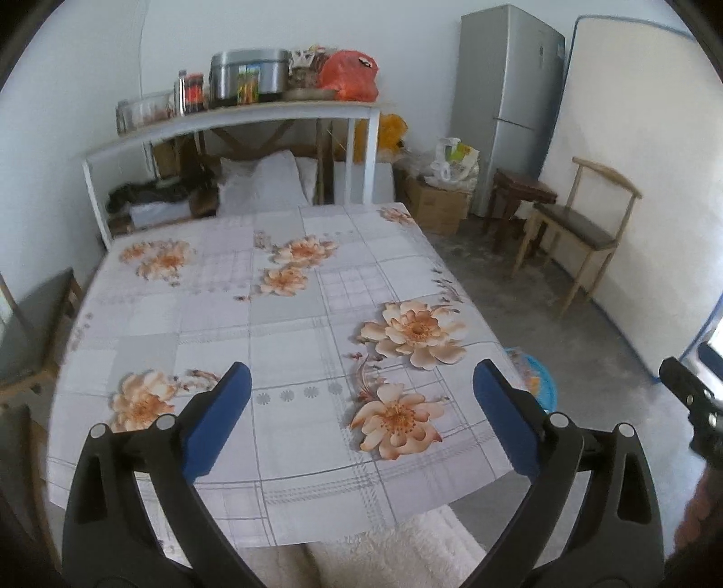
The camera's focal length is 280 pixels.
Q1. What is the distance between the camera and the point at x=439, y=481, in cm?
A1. 19.3 cm

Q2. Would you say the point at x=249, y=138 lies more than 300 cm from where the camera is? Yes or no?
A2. No

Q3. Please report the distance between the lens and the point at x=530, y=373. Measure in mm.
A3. 583 mm

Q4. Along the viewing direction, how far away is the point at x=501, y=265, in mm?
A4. 1397 mm

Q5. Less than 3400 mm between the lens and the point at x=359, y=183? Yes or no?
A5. Yes

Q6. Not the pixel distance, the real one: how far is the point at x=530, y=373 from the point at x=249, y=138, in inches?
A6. 83.3 in

